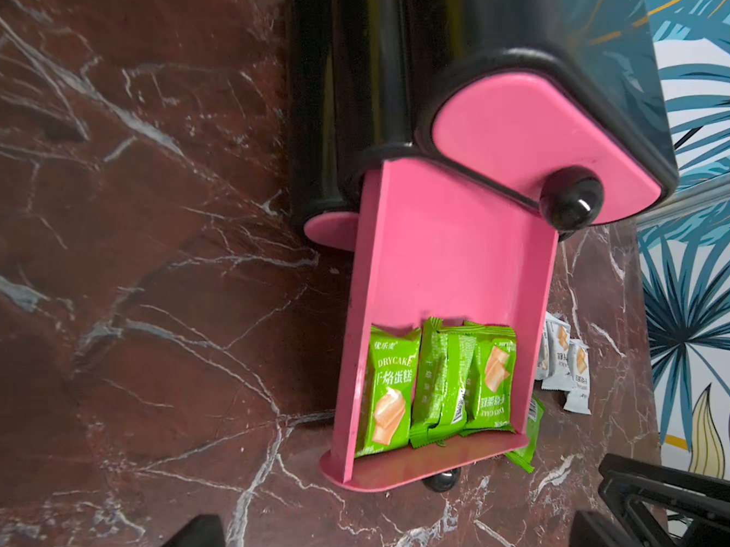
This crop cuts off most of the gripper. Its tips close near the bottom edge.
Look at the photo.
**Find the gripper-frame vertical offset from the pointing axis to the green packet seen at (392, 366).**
down by 3.3 centimeters

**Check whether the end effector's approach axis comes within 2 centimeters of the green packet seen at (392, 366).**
nope

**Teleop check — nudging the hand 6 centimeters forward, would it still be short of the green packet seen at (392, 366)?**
yep

